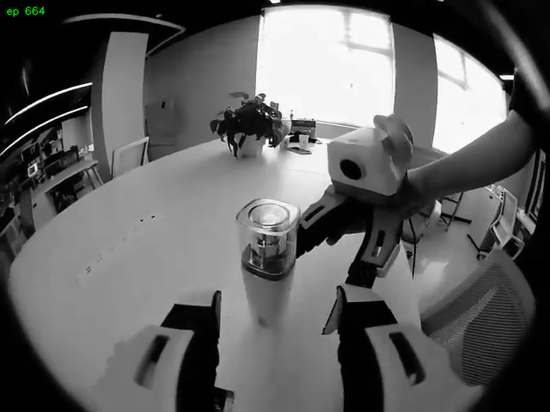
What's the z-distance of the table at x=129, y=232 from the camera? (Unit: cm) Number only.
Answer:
32.7
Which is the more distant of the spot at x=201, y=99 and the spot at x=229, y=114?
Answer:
spot at x=201, y=99
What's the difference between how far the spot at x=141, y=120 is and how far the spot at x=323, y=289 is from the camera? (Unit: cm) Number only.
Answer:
169.3
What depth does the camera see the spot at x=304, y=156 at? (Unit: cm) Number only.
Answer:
96.1
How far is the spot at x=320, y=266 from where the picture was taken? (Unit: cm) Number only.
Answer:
29.2
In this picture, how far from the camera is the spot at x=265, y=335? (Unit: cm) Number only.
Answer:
18.4
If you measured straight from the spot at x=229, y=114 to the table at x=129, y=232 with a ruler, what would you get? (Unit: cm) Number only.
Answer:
66.9
